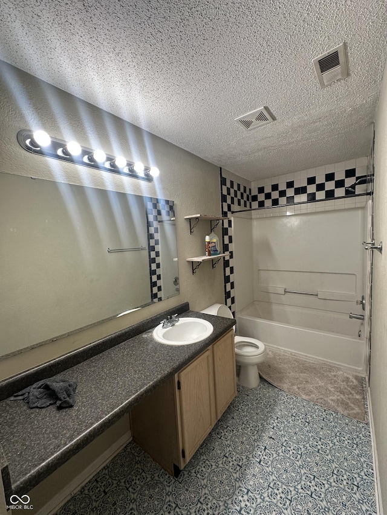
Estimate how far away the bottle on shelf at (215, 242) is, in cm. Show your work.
Opposite edges: (213, 232), (215, 255)
Real span ≈ 23.0 cm
Span in pixels = √((215 − 213)² + (255 − 232)²) = 23 px
Focal length ≈ 210 px
Distance = focal length × real span ÷ span in pixels = 210 × 23.0 ÷ 23 = 210.0 cm
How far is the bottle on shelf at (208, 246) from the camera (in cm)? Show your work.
Opposite edges: (207, 235), (208, 256)
Real span ≈ 20.8 cm
Span in pixels = √((208 − 207)² + (256 − 235)²) = 21 px
Distance = focal length × real span ÷ span in pixels = 210 × 20.8 ÷ 21 = 208.0 cm
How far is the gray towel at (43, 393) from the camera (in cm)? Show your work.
Opposite edges: (9, 399), (75, 401)
Real span ≈ 29.6 cm
Span in pixels = √((75 − 9)² + (401 − 399)²) = 66 px
Distance = focal length × real span ÷ span in pixels = 210 × 29.6 ÷ 66 = 94.2 cm
